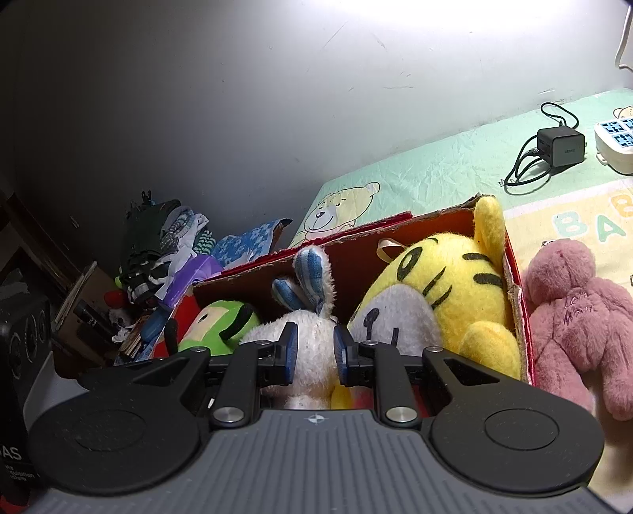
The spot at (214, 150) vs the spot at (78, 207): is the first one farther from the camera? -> No.
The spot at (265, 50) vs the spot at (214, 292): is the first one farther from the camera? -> Yes.
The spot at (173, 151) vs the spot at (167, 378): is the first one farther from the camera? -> Yes.
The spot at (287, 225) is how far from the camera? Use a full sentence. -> The camera depth at the spot at (287, 225) is 70.8 cm.
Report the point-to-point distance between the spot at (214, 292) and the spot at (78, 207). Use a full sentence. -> The 3D distance between the spot at (214, 292) and the spot at (78, 207) comes to 142.8 cm.
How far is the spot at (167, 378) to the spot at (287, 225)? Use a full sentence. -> Going straight from the spot at (167, 378) to the spot at (287, 225) covers 64.3 cm.
